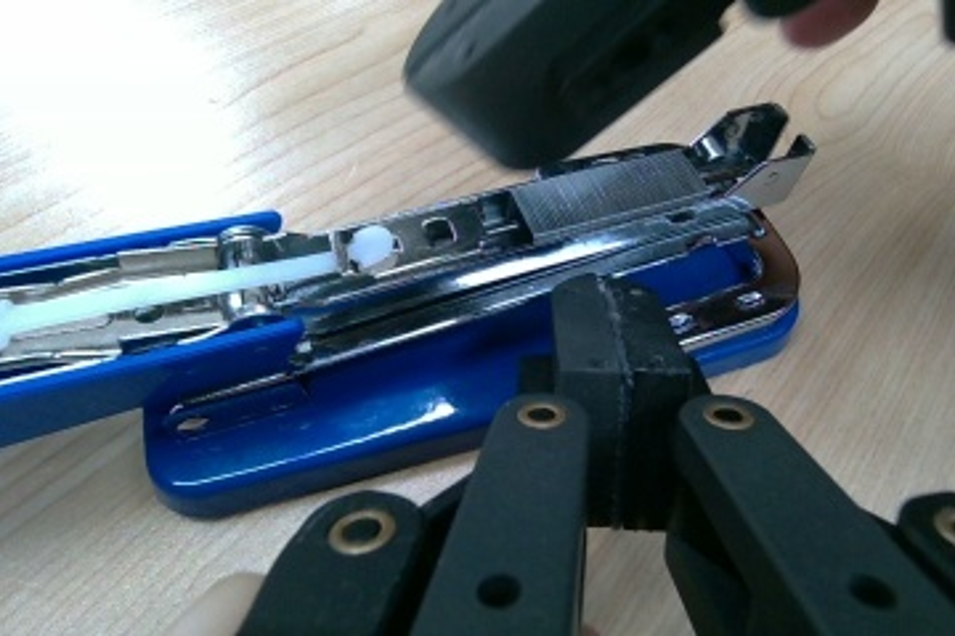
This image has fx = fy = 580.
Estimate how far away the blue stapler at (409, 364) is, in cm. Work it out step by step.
Physical span ~ 4.4 cm
Edges: (380, 219), (428, 458)
Span in the image = sqrt((428 - 380)**2 + (458 - 219)**2) = 244 px
Distance from the camera = focal length * physical span / span in the image = 580 * 4.4 / 244 = 10.5 cm
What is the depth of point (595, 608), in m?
0.10
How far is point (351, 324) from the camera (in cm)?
9.7
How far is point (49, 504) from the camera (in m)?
0.10
